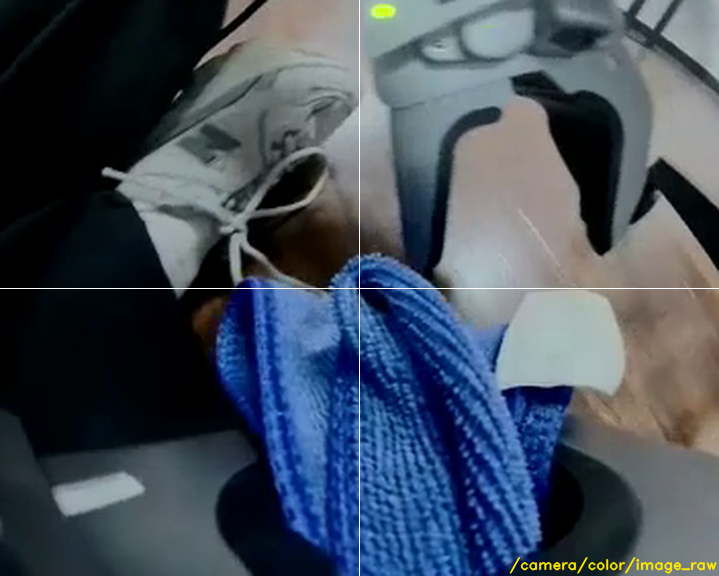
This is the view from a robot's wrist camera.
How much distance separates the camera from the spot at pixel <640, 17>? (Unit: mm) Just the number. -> 1015
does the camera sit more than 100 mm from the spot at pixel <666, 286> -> Yes
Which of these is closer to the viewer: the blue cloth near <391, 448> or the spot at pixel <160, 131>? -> blue cloth near <391, 448>
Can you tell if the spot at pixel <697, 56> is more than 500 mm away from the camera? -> Yes
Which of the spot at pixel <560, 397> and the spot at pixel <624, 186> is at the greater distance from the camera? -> spot at pixel <624, 186>
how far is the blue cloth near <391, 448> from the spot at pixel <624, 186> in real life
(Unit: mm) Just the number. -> 155
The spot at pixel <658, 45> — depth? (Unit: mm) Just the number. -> 1039
